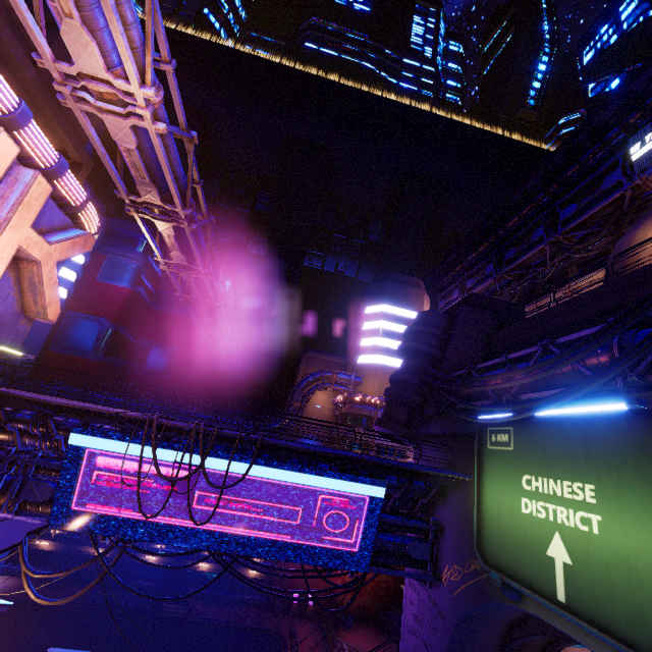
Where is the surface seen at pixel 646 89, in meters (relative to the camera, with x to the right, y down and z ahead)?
(25.20, -18.63, 25.64)

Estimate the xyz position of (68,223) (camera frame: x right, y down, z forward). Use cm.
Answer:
(-890, -354, 1127)

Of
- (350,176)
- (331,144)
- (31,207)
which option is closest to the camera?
(31,207)

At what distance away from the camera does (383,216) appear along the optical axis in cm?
7638

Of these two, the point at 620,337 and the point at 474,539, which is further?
the point at 474,539

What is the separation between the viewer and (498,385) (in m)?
12.2

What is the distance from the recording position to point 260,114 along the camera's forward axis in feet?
202

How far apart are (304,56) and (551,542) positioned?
9568cm

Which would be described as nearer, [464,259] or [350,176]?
[464,259]

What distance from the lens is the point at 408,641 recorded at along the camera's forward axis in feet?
56.9

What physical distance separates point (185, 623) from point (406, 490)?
26064 mm

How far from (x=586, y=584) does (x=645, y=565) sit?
1.84 m

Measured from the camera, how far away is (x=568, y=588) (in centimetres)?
920

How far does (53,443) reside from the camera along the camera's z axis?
14.1 meters

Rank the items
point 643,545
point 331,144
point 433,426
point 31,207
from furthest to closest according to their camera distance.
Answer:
1. point 331,144
2. point 433,426
3. point 31,207
4. point 643,545

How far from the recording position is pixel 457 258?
1996 inches

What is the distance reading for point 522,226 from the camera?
4044 centimetres

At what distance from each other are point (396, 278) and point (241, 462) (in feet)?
130

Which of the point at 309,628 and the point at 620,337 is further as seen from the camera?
the point at 309,628

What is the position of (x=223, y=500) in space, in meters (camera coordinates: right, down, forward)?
(-4.57, 7.80, 14.56)

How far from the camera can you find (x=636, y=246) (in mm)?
13305

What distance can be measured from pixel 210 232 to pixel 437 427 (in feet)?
54.0

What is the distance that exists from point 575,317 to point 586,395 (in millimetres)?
4890
